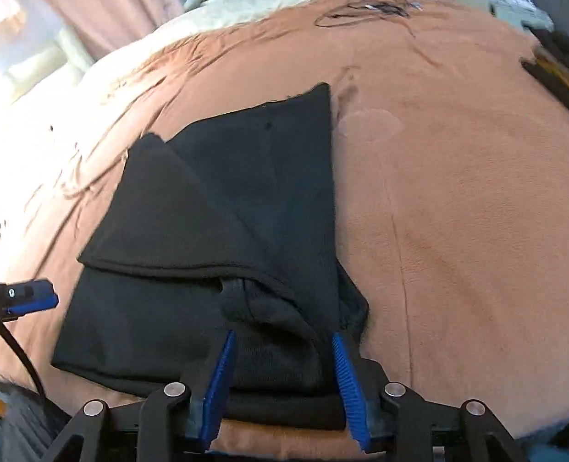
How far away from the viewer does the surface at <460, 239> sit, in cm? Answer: I'd estimate 18 centimetres.
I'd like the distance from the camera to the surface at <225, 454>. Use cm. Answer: Somewhere near 13 centimetres.
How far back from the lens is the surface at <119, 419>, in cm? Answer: I'd say 6 centimetres.
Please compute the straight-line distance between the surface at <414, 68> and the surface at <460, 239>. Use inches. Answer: ~14 inches
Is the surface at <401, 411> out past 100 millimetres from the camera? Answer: No
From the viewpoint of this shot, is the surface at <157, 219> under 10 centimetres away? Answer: No
